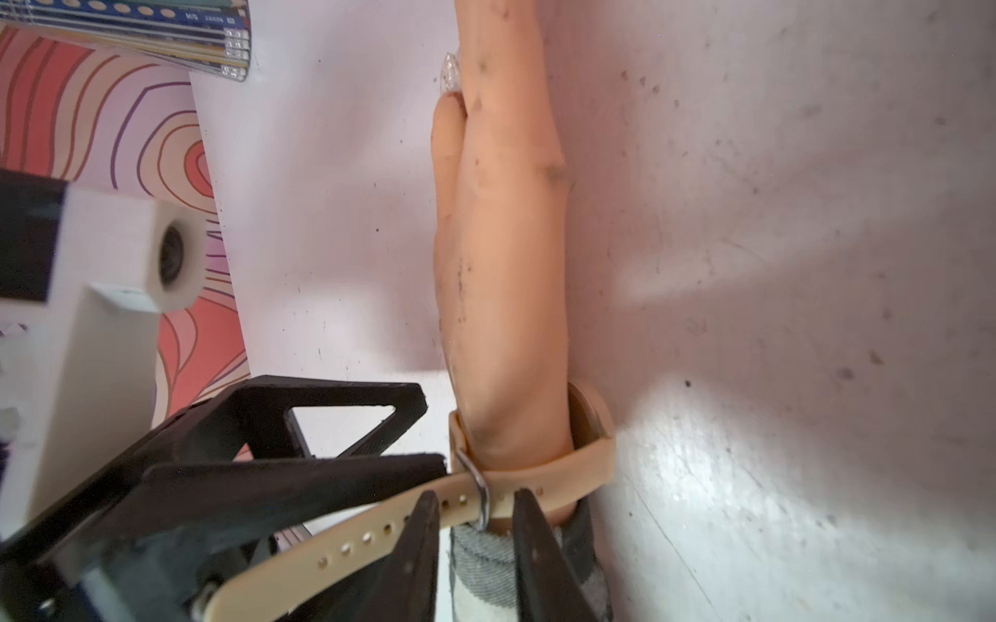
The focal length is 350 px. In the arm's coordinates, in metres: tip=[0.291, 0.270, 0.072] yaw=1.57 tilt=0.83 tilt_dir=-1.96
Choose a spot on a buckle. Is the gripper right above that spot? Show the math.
Buckle: pixel (479, 478)
Spot straight below the gripper: (531, 476)
Gap right in the picture ~ -0.010 m
Gap up in the picture ~ 0.000 m
Picture right, in the arm's axes = (cos(yaw), sin(yaw)) = (cos(1.57), sin(1.57)) = (0.001, 1.000)
Picture up, in the arm's axes = (-sin(yaw), cos(yaw)) = (-1.000, 0.001)
Move = gap right * picture right + gap up * picture up = -0.010 * (0.001, 1.000) + 0.000 * (-1.000, 0.001) = (0.000, -0.010) m
Target = tip + move = (0.291, 0.270) + (0.000, -0.010) = (0.291, 0.260) m
Distance to move = sqrt(0.000**2 + (-0.010)**2) = 0.010 m
Lined up (within 0.02 m)? 0.010 < 0.02, so yes
